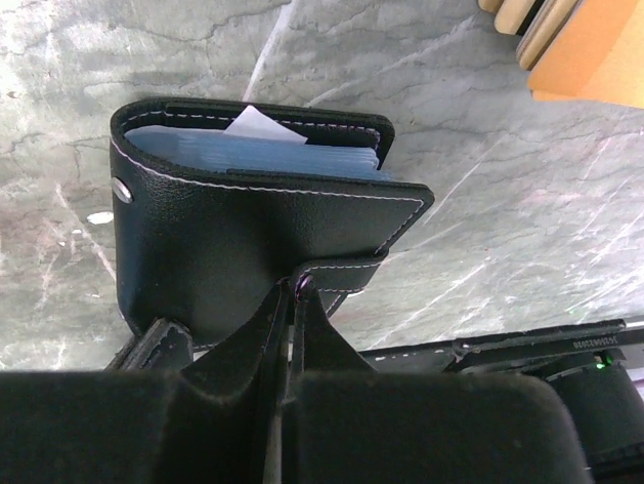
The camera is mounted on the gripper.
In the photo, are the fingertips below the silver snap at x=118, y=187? Yes.
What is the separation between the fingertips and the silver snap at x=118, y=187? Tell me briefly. Around 0.071m to the silver snap at x=118, y=187.
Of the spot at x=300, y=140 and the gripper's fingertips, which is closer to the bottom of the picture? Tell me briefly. The gripper's fingertips are nearer the bottom of the picture than the spot at x=300, y=140.
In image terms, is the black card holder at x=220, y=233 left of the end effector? Yes.
